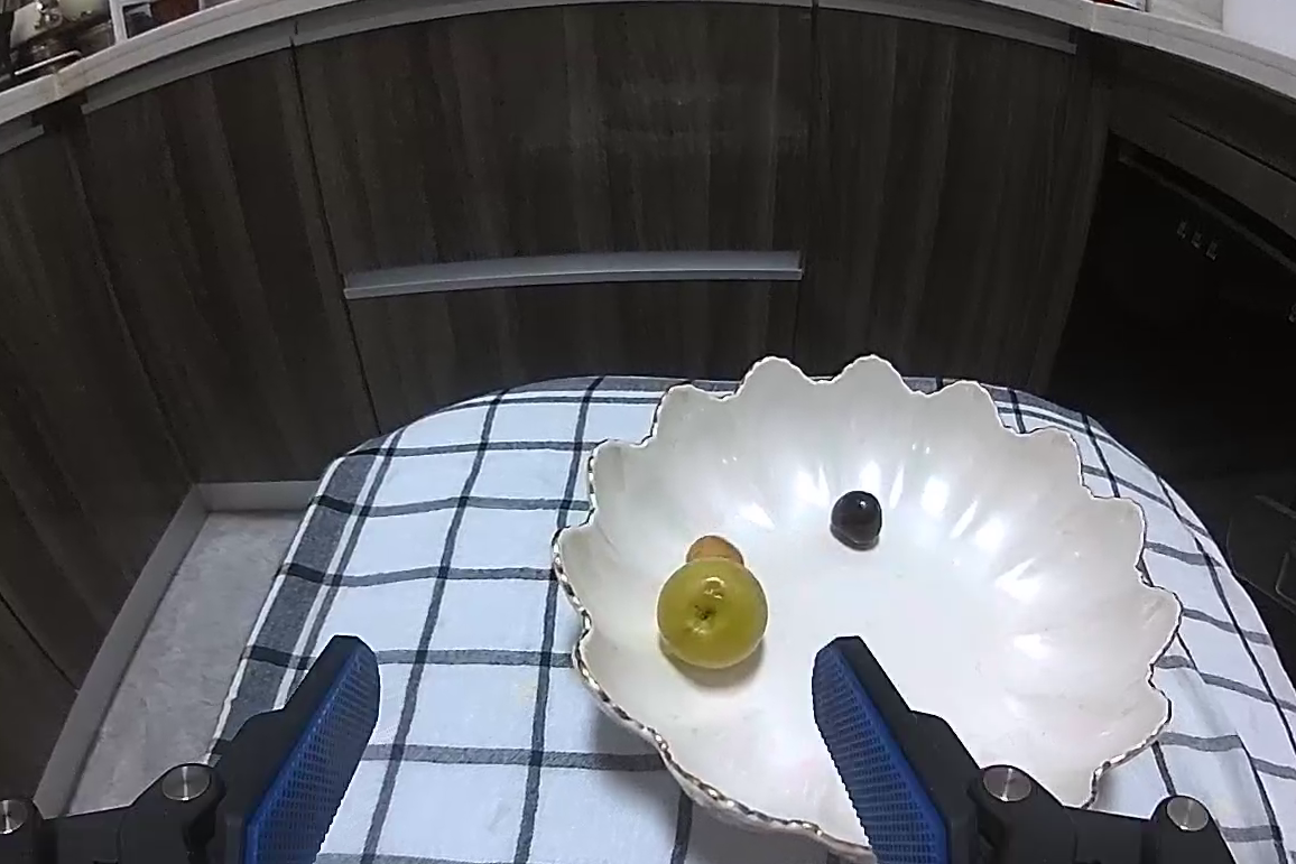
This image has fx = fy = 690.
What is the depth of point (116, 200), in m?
0.738
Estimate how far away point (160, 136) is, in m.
0.689
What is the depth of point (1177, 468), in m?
0.579
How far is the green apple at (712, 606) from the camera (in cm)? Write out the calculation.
Physical size ≈ 4.8 cm
Edge pixels: (712, 557), (712, 669)
Apparent size = 669 - 557 = 112 px
Distance from the camera = focal length × physical size / apparent size = 690 × 4.8 / 112 = 29.6 cm
